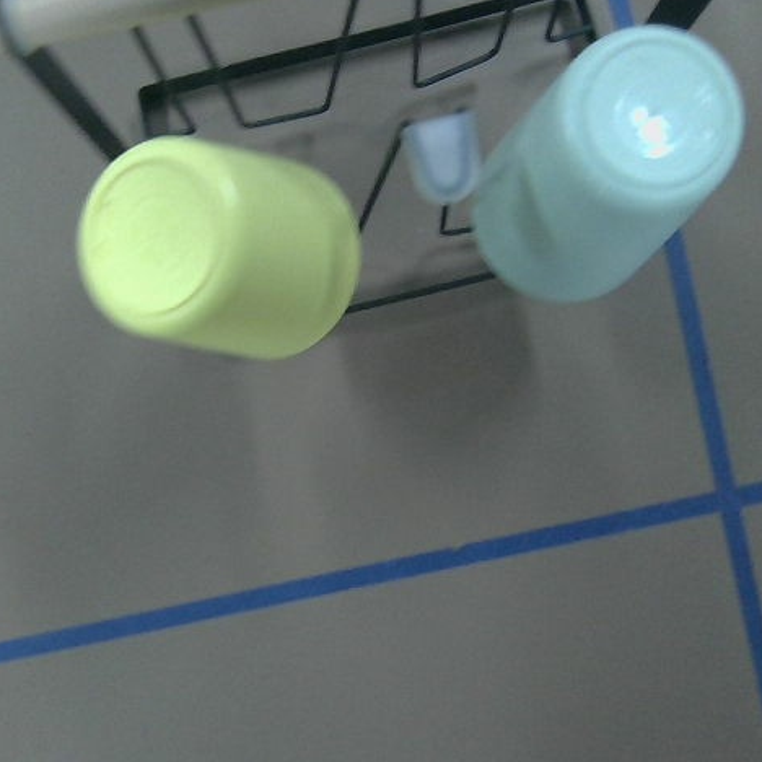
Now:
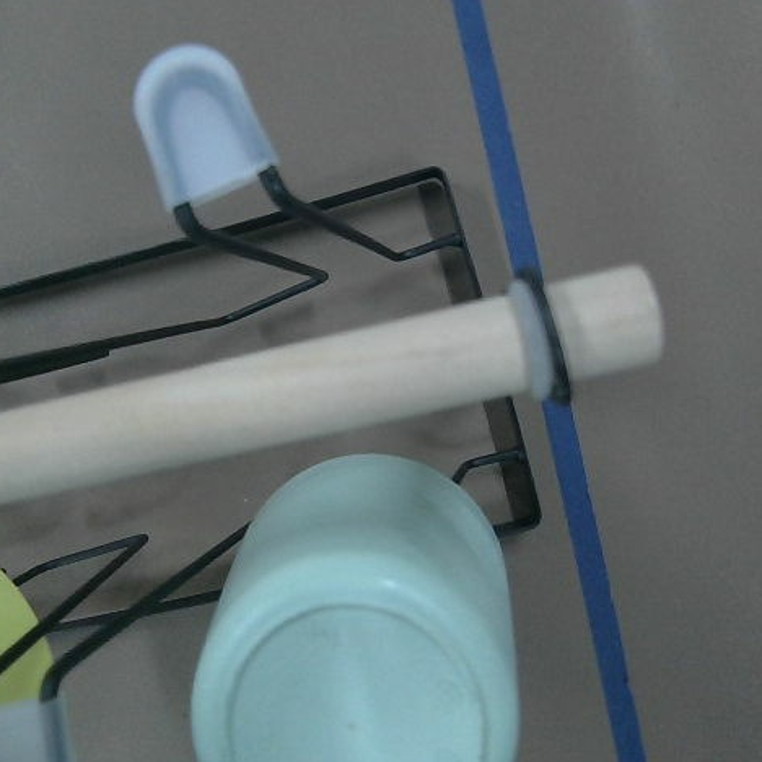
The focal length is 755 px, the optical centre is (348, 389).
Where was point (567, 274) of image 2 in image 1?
hidden
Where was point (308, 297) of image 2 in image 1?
[468, 77]
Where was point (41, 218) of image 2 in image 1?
[261, 21]
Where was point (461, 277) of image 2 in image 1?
hidden
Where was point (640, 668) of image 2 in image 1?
[720, 344]
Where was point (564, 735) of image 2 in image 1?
[666, 397]
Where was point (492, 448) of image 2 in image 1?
hidden
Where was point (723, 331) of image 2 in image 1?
out of view
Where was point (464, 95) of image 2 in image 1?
out of view
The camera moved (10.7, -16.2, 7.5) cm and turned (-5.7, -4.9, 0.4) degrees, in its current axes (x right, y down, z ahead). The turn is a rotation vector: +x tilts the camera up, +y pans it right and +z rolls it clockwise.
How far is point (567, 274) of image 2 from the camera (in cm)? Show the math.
In image 1: hidden, so can't triangulate
Estimated depth ≈ 27.4 cm
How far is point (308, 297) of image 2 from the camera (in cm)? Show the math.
In image 1: (468, 77)
Lens distortion: small
With the camera's turn undone = (468, 77) rotated by (5.7, 4.9, -0.4) degrees = (540, -23)
Shift in y = -23 − 297 = -320 px
Pixels from centre = -23 − 389 = -412 px
Depth = (focal length × move down − pixels from centre × move ahead) ÷ shift = (755 × (-16.2) − (-412) × 7.5) ÷ (-320) = (-12231 − (-3090)) ÷ (-320) = -9141 ÷ (-320) = 28.6 cm
